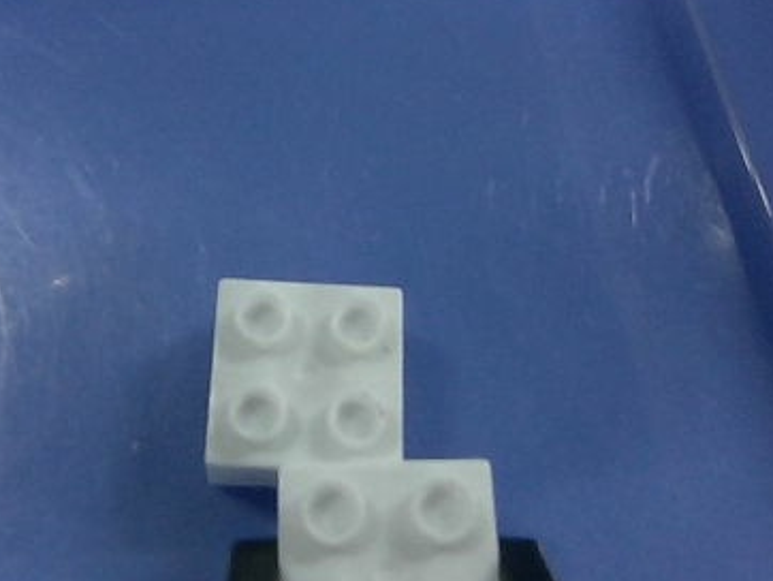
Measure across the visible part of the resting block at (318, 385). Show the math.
Real size: about 3.2 cm
Opposite edges: (211, 380), (403, 390)
Size in pixels = sqrt((403 - 211)^2 + (390 - 380)^2) = 192 px
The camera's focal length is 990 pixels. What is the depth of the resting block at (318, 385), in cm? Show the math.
Distance from the camera = focal length * real size / size in pixels = 990 * 3.2 / 192 = 16.5 cm
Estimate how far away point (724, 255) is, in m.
0.200
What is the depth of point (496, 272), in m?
0.197
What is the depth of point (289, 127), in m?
0.207
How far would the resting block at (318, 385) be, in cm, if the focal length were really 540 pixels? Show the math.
Distance from the camera = focal length * real size / size in pixels = 540 * 3.2 / 192 = 9.0 cm
